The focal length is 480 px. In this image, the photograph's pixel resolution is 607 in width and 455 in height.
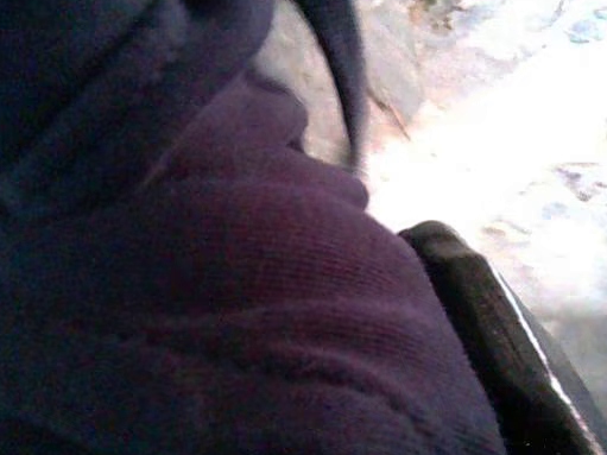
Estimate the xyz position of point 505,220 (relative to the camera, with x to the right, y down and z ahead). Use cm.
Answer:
(37.4, -1.3, 88.0)

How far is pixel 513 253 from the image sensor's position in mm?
855

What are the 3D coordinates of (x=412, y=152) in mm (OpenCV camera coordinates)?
(208, -142, 914)

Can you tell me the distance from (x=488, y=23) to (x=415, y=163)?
0.431 metres

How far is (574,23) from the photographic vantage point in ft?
3.660

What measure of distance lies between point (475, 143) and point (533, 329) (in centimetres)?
94.6

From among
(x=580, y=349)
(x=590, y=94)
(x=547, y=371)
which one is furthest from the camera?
(x=590, y=94)

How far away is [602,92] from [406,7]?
47.0cm

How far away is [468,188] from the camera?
0.898 m

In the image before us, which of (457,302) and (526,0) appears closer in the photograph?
(457,302)

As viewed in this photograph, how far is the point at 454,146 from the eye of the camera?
36.64 inches

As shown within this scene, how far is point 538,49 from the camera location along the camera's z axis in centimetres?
106.3

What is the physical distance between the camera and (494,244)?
0.858 meters

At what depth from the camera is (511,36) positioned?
3.502 feet

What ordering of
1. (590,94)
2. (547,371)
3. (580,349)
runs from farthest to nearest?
(590,94) → (580,349) → (547,371)

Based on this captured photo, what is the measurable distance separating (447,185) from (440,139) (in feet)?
0.332

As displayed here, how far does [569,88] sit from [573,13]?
9.28 inches

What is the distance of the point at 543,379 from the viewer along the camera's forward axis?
0.189 ft

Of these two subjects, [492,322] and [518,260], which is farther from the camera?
[518,260]

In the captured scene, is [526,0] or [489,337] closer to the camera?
[489,337]

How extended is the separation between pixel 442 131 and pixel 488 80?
0.598 ft

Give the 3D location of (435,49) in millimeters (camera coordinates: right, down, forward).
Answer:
(281, -379, 1021)

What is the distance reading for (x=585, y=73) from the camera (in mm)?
1054
